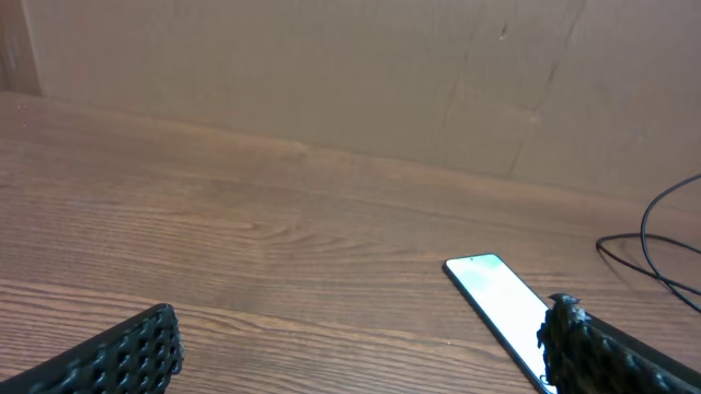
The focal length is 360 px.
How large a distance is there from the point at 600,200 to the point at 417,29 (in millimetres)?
442

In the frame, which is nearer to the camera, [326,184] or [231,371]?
[231,371]

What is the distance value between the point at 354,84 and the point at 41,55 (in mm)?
503

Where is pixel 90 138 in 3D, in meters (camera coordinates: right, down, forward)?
(-0.372, -0.085, 0.501)

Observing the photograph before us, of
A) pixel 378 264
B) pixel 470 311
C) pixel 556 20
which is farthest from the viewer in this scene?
pixel 556 20

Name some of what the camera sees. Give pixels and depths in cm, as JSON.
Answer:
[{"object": "phone", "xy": [498, 301], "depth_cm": 34.9}]

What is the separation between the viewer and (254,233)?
385mm

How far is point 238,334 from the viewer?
0.913ft

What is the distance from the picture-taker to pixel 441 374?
27.8 centimetres

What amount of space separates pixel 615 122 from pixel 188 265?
687mm

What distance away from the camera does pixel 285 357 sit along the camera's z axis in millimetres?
268

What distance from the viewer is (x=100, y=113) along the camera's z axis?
57.7 cm

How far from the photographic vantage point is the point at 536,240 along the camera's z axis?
0.48m

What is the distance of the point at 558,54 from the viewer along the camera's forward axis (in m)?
0.55

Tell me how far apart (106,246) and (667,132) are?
84.2 cm

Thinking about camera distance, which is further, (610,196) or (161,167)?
(610,196)

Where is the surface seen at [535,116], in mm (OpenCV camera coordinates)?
(311, -138, 598)

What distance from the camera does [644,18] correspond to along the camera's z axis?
0.52 m
